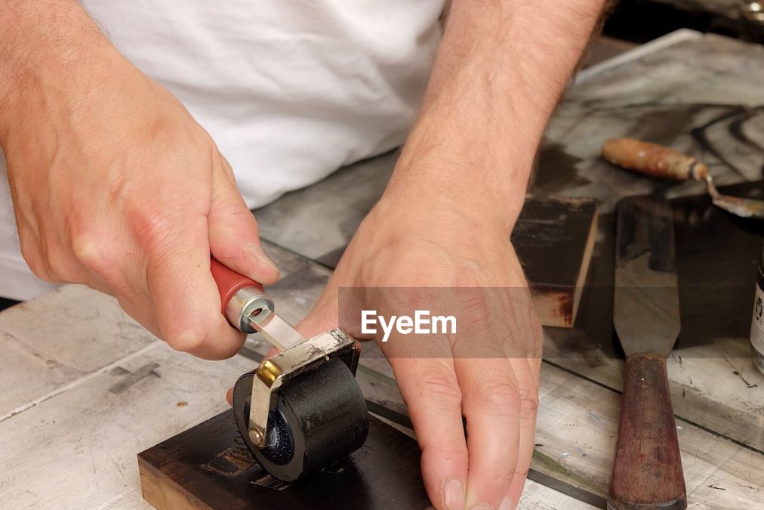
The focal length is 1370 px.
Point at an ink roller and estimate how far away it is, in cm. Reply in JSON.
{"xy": [293, 387], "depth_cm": 63.5}
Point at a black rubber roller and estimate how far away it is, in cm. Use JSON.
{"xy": [307, 421], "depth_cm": 63.1}
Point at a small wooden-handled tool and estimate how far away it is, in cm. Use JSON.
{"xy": [648, 368], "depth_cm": 72.5}
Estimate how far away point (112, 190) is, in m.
0.68
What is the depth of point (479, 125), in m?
0.83
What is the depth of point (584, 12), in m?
0.90
